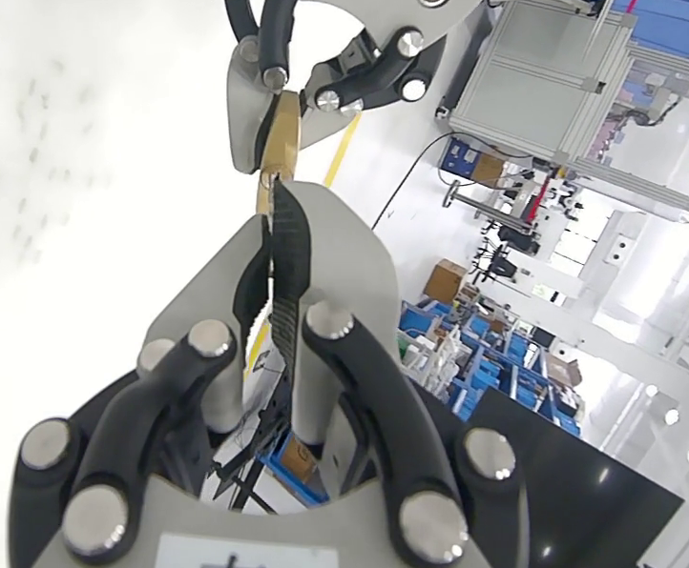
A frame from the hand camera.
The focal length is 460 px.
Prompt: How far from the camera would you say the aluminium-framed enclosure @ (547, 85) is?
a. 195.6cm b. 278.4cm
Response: b

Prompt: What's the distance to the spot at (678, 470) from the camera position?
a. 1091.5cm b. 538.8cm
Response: b

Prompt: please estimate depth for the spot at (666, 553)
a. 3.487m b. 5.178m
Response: b

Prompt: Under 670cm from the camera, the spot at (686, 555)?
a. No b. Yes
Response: b

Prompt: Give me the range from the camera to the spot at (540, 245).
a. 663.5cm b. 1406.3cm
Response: a

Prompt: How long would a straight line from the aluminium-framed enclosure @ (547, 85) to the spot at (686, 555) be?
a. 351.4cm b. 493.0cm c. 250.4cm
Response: b

